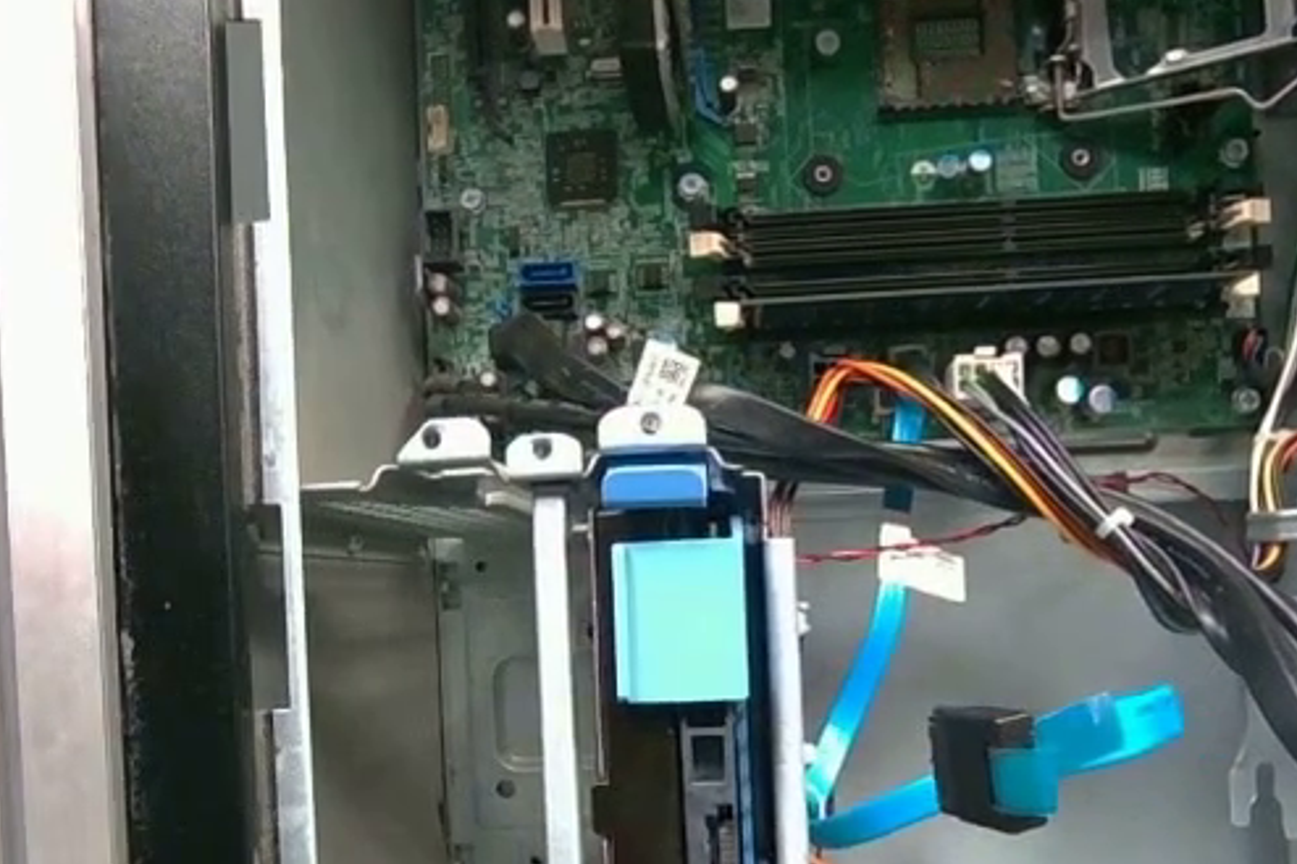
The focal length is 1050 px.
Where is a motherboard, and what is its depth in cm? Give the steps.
Position in the image: (775, 156)
Edges: (424, 189), (1256, 189)
Apparent size = 1256 - 424 = 832 px
Real size ≈ 24.3 cm
Depth = focal length × real size / apparent size = 1050 × 24.3 / 832 = 30.7 cm
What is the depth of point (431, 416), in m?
0.276
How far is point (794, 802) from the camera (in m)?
0.178
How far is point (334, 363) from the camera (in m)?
0.245
